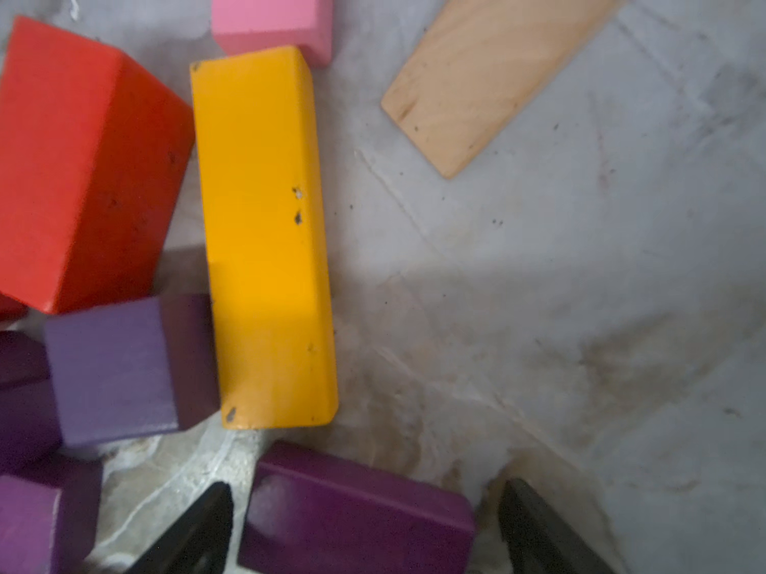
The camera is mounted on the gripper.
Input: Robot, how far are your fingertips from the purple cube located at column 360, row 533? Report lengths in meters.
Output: Approximately 0.009 meters.
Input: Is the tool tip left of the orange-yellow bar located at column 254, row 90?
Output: no
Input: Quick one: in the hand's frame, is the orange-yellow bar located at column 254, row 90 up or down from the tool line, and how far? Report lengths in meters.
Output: It's 0.094 meters up.
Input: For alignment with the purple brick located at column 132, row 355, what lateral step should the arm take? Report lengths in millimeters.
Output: 54 millimeters to the left.
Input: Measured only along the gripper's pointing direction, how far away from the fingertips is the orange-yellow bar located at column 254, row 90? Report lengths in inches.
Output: Around 1.4 inches to go.
